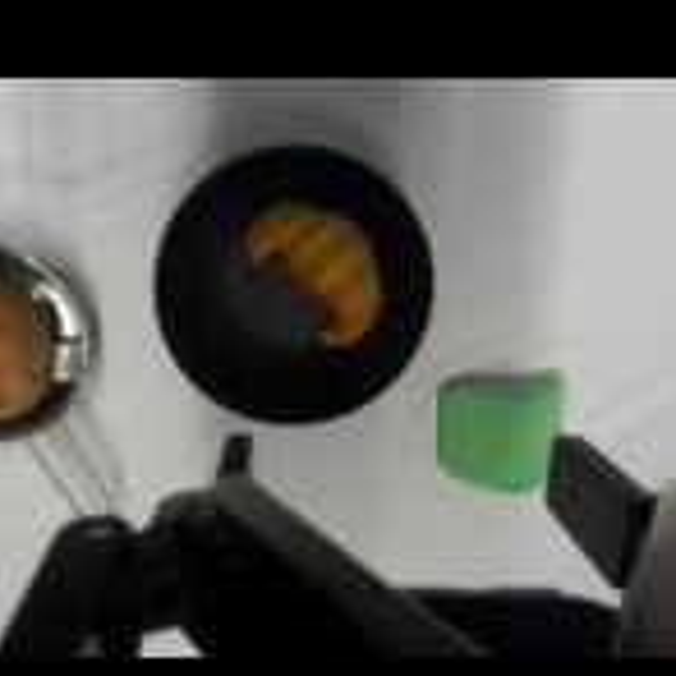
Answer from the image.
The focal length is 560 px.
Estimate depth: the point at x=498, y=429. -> 41.8cm.
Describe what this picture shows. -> A robot gripper is over a white cloth with a black bowl holding an orange-and-yellow striped item and a dark grey piece, a soft-looking green object to the right, and part of a metal pan with something brown in it at the left edge.
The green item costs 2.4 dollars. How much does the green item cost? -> The green item costs 2.4 dollars.
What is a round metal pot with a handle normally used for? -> It is normally used for cooking or heating food.
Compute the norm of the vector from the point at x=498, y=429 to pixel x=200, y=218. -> Around 26.0cm.
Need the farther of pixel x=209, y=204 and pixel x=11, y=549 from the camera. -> Pixel x=11, y=549 lies farther out.
